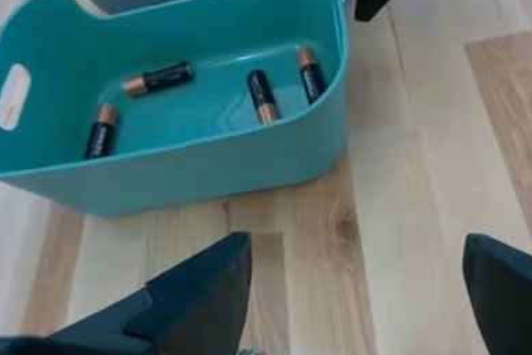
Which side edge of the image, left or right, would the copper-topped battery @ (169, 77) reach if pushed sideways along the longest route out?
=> Right.
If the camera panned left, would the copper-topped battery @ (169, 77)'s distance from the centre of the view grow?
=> No.
